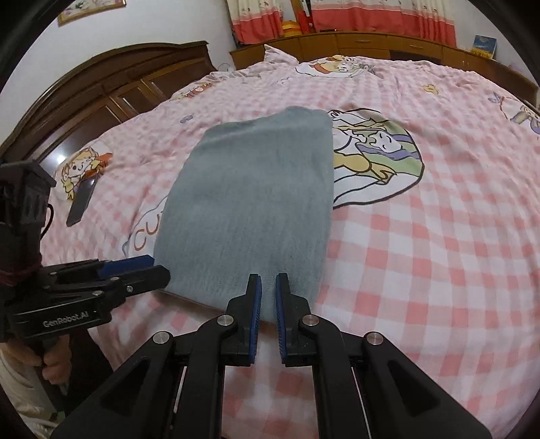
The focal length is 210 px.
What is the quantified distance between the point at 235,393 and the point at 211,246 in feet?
0.365

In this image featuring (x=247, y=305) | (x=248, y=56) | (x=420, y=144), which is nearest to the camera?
(x=247, y=305)

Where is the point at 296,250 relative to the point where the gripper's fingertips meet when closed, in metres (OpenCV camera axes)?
(0.016, -0.022, 0.002)

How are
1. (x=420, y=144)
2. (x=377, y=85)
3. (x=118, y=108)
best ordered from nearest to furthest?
1. (x=420, y=144)
2. (x=377, y=85)
3. (x=118, y=108)

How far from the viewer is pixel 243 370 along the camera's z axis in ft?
0.386

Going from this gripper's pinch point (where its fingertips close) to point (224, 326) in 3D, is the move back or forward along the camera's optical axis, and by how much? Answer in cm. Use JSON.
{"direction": "back", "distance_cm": 5.5}

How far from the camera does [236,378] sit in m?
0.114

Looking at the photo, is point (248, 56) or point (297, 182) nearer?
point (297, 182)

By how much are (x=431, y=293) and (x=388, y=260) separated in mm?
43

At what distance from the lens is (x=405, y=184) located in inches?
6.97

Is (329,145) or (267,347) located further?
(329,145)

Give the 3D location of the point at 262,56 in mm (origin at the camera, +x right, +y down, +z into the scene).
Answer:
(-91, -1848, 1686)

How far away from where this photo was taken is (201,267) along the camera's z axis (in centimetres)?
14.7

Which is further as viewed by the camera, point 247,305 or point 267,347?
point 267,347

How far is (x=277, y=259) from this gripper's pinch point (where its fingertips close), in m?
0.017

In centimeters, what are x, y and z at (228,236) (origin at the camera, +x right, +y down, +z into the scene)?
(-3.0, 0.7, 15.1)

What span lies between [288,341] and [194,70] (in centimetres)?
183.3

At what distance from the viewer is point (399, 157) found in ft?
0.693

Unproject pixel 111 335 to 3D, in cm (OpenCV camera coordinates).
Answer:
(-17.8, 12.2, 15.8)

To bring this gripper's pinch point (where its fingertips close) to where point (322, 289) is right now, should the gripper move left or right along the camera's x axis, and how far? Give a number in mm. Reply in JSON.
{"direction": "right", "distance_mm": 35}

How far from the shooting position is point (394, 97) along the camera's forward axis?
1.060 feet

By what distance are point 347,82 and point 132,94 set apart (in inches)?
45.34

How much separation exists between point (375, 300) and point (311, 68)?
77.7 centimetres

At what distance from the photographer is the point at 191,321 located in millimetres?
155

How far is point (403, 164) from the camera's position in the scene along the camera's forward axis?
20.2 centimetres

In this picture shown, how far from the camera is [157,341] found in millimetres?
61

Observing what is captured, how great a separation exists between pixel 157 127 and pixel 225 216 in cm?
59.3
